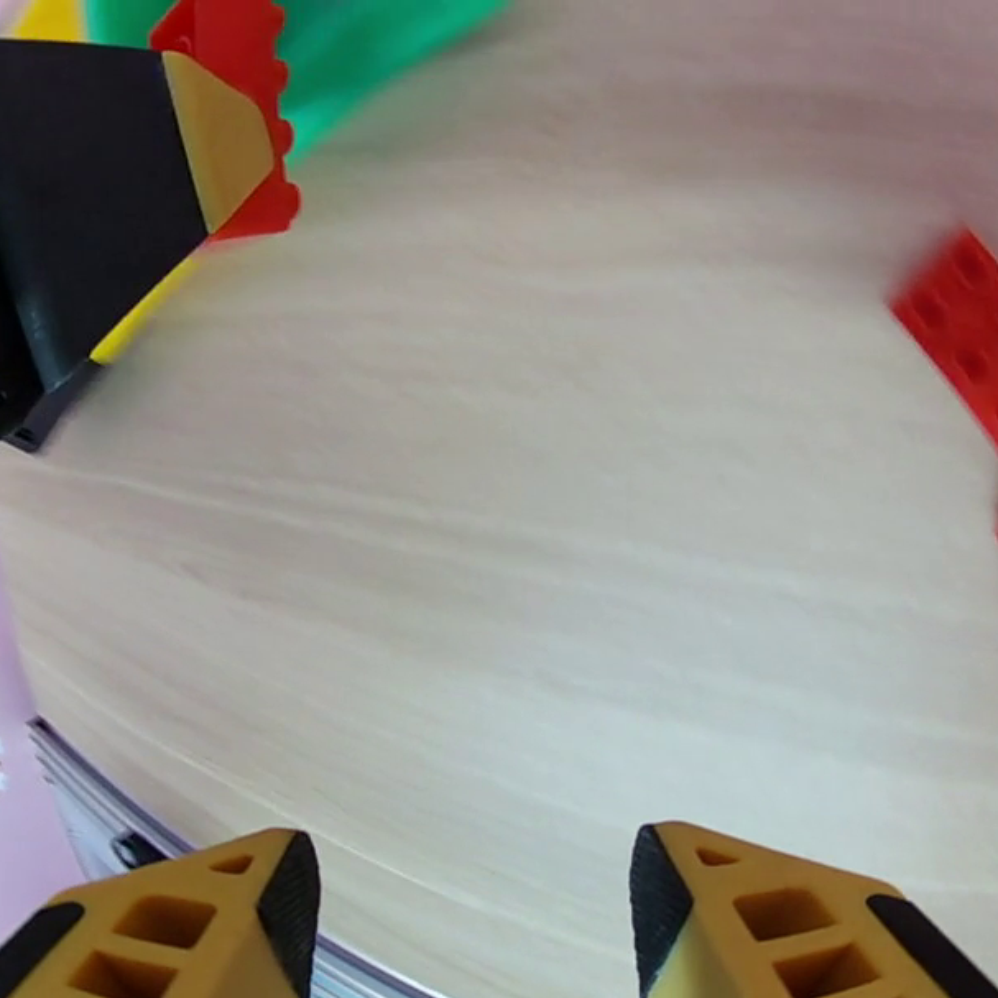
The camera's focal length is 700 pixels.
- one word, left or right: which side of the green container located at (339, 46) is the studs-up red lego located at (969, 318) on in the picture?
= right
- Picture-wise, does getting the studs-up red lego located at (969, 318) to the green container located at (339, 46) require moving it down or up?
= up
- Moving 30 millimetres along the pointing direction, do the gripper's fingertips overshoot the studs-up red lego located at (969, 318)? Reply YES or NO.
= NO
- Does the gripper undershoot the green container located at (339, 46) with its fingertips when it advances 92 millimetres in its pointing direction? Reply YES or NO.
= YES
